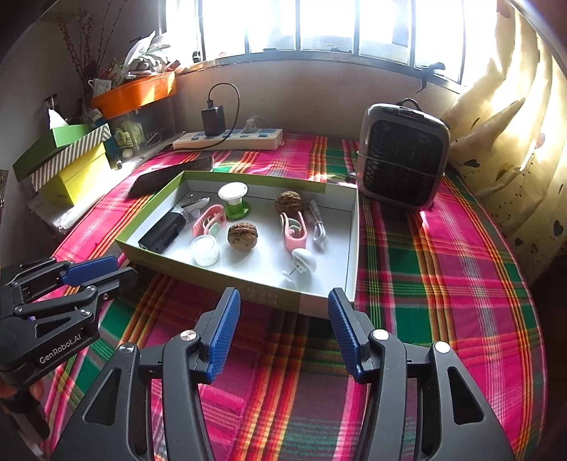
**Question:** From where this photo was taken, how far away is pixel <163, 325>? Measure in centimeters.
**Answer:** 16.2 cm

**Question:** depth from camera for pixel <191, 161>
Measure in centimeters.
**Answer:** 37.4 cm

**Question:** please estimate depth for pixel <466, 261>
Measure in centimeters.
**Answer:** 20.0 cm

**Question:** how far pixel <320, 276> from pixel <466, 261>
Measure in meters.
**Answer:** 0.195 m

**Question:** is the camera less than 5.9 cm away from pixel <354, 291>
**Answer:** nope

